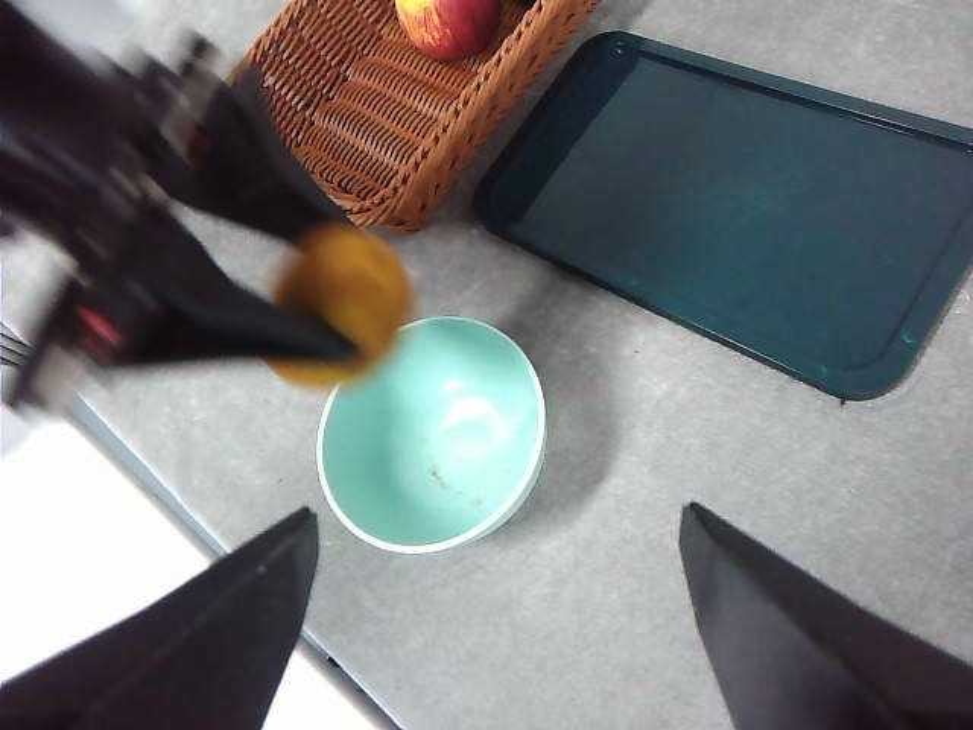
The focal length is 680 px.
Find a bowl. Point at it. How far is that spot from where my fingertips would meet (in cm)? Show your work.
Where the fingertips would meet: pixel (504, 527), depth: about 12.3 cm
Bowl: pixel (434, 435), depth: about 39.7 cm
Forward = object depth - fingertip depth = 39.7 - 12.3 = 27.4 cm
Right of the fingertips: about -3.8 cm
Down from the fingertips: about 1.3 cm
Straight-line distance = sqrt(forward^2 + right^2 + down^2) = sqrt(27.4^2 + (-3.8)^2 + 1.3^2) = 27.7 cm
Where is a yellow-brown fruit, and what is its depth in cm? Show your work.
Pixel: (342, 301)
Edges: (277, 282), (394, 340)
Span in the image = sqrt((394 - 277)^2 + (340 - 282)^2) = 131 px
True span: about 4.5 cm
Distance = focal length * true span / span in the image = 680 * 4.5 / 131 = 23.4 cm
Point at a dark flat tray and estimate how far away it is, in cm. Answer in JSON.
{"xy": [738, 206], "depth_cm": 38.8}
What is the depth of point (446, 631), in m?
0.350
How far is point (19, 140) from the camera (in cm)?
18.4
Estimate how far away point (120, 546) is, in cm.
43.0
